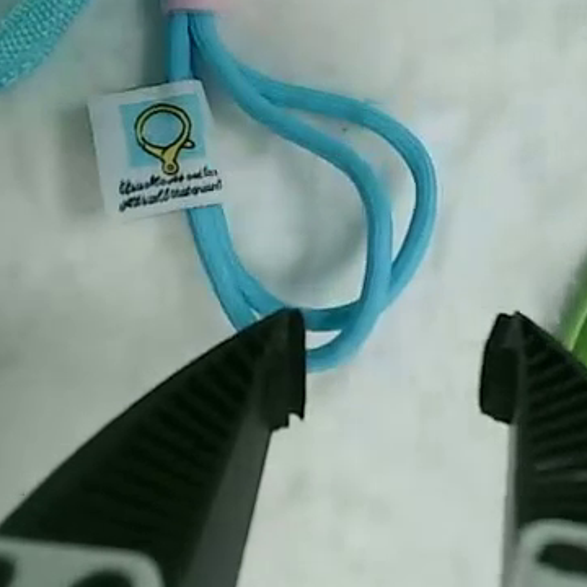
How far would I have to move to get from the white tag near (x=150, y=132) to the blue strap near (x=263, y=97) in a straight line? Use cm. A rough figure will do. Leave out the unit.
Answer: 3
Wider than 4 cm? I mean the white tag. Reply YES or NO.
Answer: NO.
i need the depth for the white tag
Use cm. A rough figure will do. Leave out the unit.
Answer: 17
